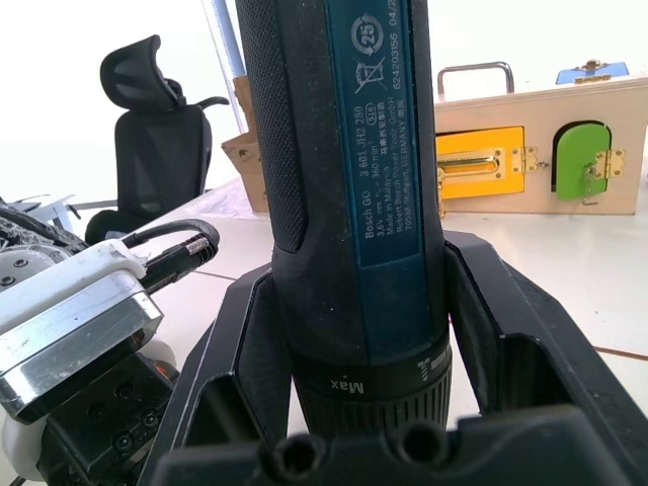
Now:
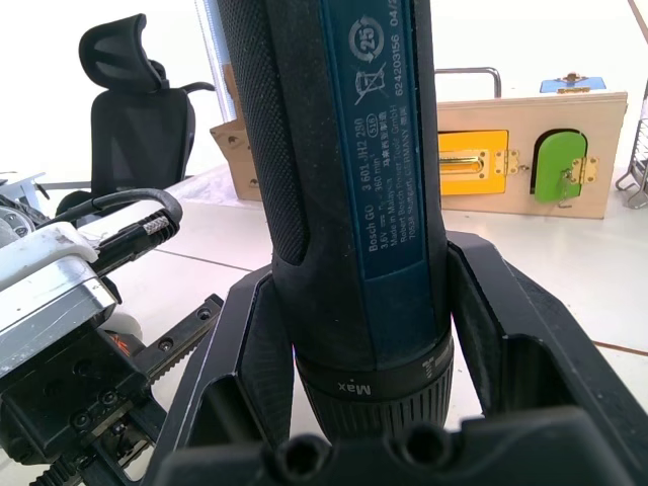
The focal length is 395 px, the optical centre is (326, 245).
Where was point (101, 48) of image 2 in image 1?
[120, 70]
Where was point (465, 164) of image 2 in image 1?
[480, 164]
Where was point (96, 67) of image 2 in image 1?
[117, 89]
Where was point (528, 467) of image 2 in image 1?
on the gripper
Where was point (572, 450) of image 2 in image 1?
on the gripper
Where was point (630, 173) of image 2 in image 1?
out of view
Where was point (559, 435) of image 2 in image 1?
on the gripper
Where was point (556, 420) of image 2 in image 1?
on the gripper
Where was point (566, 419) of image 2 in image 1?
on the gripper
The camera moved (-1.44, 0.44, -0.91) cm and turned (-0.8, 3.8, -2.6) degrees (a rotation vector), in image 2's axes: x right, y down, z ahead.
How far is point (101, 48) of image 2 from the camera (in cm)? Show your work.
In image 1: (120, 70)
Lens distortion: small
Without the rotation = (120, 70) rotated by (0.8, -3.8, 2.6) degrees = (93, 46)
Parallax in x = 93 - 101 = -8 px, too small to triangulate
Estimated depth ≈ 100.7 cm
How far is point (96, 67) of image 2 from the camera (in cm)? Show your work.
In image 1: (117, 89)
Lens distortion: small
Without the rotation = (117, 89) rotated by (0.8, -3.8, 2.6) degrees = (89, 66)
Parallax in x = 89 - 96 = -7 px, too small to triangulate
Estimated depth ≈ 103.3 cm
